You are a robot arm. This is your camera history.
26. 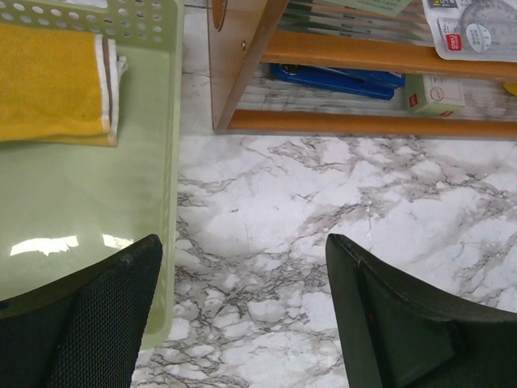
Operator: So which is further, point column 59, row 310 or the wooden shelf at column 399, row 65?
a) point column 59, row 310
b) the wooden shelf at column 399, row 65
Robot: b)
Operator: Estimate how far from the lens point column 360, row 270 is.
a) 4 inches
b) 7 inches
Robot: a)
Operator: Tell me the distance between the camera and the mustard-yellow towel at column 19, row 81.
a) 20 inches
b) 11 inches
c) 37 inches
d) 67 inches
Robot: b)
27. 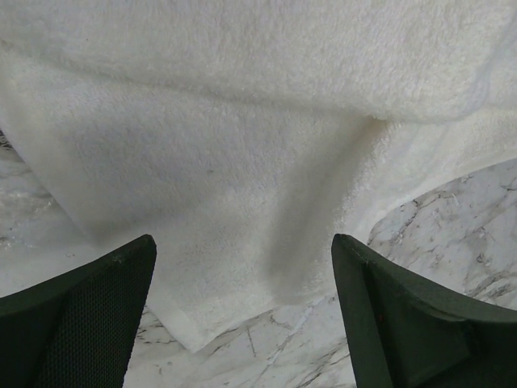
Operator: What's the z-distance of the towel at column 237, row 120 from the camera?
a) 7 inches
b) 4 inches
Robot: a)
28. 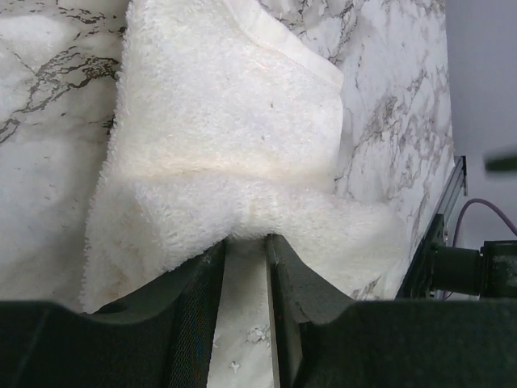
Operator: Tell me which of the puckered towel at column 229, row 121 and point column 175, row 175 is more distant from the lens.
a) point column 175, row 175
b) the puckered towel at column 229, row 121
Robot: b)
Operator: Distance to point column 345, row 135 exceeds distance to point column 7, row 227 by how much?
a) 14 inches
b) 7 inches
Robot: b)
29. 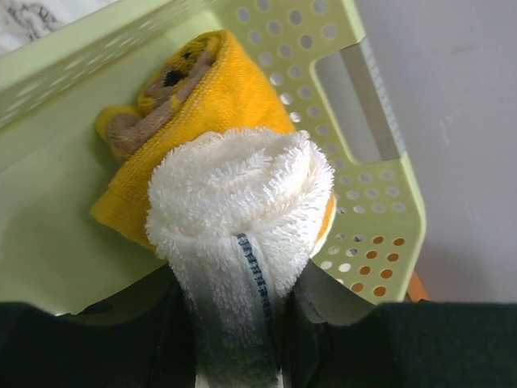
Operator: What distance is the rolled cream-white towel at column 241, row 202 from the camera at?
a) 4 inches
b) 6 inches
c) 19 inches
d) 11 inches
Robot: a)
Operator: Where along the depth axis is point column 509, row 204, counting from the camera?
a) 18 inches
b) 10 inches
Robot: b)
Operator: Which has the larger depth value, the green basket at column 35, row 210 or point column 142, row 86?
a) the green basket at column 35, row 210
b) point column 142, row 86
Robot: b)
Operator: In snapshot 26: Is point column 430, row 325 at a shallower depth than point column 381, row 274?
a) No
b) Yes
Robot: b)
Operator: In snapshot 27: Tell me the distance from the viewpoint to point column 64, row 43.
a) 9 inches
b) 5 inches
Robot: b)
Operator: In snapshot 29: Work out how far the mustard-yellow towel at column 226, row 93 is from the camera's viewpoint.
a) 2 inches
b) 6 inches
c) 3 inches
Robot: b)
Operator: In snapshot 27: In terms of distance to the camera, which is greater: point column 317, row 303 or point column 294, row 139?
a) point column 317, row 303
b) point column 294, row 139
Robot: a)
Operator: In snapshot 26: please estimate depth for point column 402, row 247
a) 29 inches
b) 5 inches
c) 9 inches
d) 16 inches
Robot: d)
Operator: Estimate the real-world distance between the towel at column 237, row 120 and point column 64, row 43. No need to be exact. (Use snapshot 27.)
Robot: 3 inches.
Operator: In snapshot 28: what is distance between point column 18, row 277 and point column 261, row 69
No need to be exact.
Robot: 5 inches.
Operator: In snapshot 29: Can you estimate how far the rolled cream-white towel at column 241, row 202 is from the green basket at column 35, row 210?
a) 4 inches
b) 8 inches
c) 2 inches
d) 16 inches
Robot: a)
